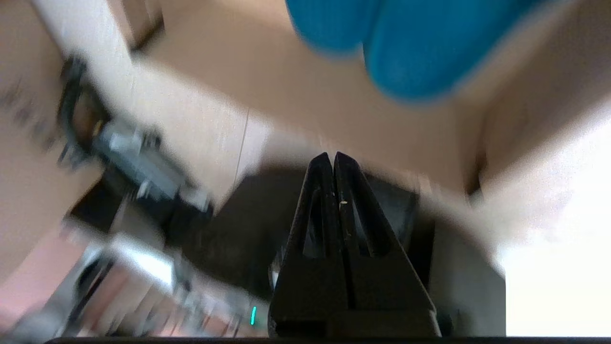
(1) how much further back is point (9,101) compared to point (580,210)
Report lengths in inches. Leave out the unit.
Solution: 6.5
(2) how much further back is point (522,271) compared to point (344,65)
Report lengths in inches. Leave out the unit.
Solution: 7.5
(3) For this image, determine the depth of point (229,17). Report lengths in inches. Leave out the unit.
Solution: 12.5
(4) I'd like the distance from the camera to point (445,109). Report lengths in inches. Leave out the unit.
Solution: 11.3
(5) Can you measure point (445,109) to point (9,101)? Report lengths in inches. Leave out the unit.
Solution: 27.1
